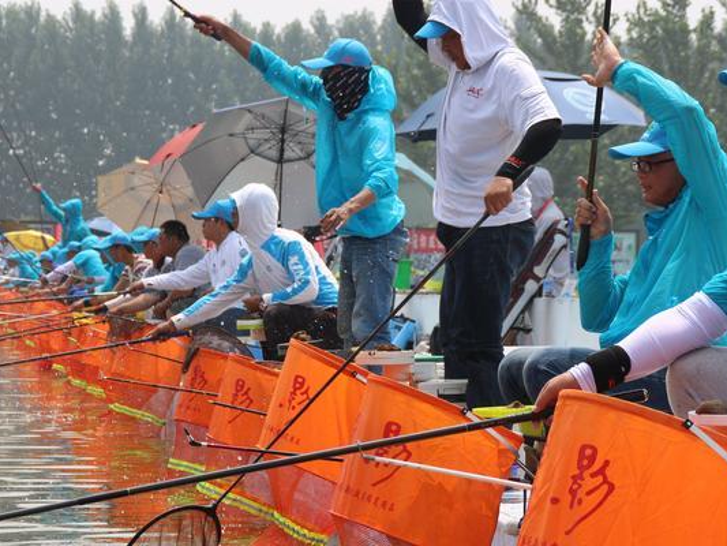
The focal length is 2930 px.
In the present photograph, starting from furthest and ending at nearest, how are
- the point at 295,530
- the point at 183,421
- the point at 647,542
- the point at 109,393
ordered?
the point at 109,393
the point at 183,421
the point at 295,530
the point at 647,542

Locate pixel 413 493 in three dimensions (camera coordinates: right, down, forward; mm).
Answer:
(136, 595, 7921)

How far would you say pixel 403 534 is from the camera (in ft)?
26.1

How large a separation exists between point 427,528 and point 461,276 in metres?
3.28

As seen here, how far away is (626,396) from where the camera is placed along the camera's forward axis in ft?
24.8

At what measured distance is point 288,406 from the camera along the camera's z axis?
1033 centimetres

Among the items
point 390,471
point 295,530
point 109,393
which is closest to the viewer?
point 390,471

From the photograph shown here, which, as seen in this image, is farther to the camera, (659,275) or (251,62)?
(251,62)

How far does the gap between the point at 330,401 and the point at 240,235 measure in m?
8.99

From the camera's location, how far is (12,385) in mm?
25553

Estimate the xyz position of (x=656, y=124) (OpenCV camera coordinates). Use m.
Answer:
(0.96, -0.49, 9.66)

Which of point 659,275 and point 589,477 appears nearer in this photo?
point 589,477

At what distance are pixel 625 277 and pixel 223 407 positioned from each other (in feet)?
8.39

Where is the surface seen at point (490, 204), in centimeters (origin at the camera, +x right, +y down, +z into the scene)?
(39, -21, 911)

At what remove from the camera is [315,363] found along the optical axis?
10.1 metres

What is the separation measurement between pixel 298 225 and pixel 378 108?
45.2ft

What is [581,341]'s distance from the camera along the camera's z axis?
2137 centimetres

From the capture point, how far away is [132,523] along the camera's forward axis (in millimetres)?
10871

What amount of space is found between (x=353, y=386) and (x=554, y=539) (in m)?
3.57

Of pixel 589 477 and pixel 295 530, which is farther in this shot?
pixel 295 530

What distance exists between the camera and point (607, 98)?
25.8 meters

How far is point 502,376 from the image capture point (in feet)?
32.1

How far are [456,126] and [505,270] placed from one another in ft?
2.16
